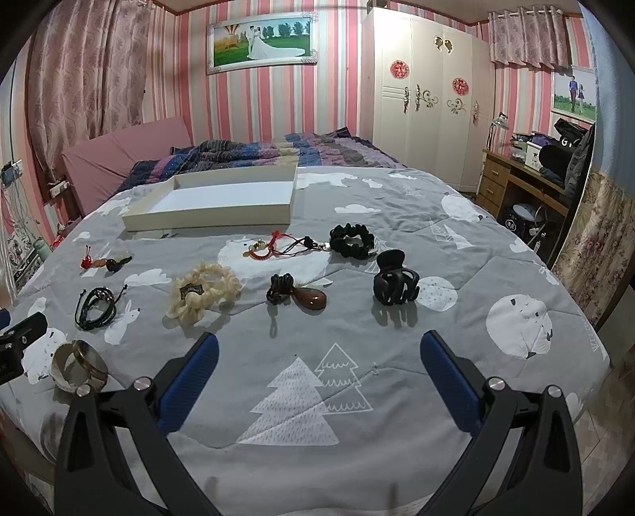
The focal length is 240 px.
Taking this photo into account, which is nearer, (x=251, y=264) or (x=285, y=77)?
(x=251, y=264)

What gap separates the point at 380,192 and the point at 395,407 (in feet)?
1.437

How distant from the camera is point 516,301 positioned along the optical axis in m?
0.233

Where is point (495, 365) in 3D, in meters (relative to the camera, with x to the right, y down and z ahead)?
(0.168, 0.099, 0.171)

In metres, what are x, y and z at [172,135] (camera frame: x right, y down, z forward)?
(-1.696, -1.455, 2.216)

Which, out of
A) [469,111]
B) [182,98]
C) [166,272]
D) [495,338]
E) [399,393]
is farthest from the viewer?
[182,98]

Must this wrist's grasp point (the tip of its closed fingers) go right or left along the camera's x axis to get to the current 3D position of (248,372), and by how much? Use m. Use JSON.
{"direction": "left", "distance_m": 0.058}

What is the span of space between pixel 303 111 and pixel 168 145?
1.650 metres

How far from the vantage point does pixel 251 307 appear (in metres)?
0.239

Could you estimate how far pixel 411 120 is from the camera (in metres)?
2.180

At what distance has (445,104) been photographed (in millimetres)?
2049

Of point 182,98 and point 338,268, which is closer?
point 338,268

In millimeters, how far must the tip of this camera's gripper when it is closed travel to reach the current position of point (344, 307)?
115

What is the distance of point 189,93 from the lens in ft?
7.437

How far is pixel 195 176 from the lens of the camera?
543 mm

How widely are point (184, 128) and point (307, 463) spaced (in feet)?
11.352

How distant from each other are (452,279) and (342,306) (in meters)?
0.149

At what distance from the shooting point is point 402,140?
232.0cm

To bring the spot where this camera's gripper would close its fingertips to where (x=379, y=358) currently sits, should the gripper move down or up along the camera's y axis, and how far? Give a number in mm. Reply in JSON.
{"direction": "down", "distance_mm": 46}

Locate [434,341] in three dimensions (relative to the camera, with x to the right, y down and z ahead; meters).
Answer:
(0.052, 0.036, 0.096)

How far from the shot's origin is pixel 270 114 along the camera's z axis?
2604 millimetres

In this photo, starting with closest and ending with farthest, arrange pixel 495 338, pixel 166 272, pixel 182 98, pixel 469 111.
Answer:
pixel 495 338
pixel 166 272
pixel 469 111
pixel 182 98

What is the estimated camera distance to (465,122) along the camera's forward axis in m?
2.152

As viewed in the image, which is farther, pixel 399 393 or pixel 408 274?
pixel 408 274

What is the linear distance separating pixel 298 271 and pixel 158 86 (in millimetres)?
3094

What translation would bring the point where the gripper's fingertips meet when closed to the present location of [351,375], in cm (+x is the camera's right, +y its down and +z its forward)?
(2.6, 5.5, 5.0)

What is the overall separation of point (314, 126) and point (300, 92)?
0.488 metres
